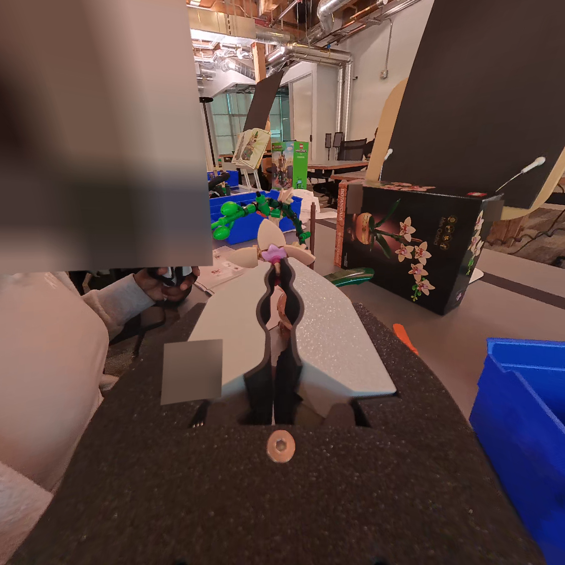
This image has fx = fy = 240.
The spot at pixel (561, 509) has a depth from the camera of 0.146 metres.
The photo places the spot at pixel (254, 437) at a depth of 0.051 metres.
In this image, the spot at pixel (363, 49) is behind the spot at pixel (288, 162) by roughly 3.628 metres.
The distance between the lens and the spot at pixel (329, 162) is 2.917 metres.
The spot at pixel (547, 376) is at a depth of 0.209 metres.
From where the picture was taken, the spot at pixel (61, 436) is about 0.224 metres away.
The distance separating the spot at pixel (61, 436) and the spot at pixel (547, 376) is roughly 0.448 metres.
